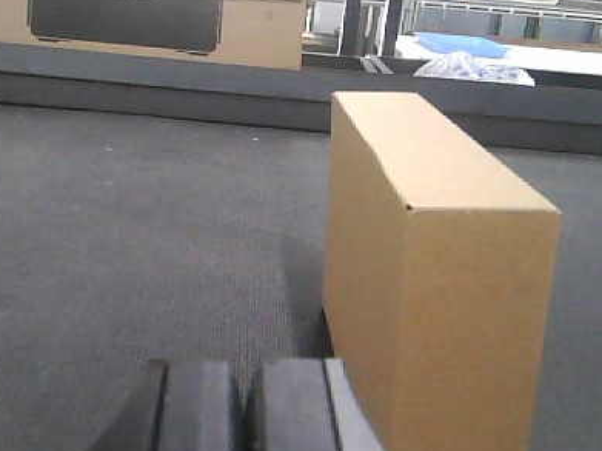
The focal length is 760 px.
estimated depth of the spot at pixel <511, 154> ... 100.7 cm.
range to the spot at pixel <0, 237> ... 57.2 cm.
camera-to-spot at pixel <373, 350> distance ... 34.2 cm.
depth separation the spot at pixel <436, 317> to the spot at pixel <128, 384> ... 11.9 cm.
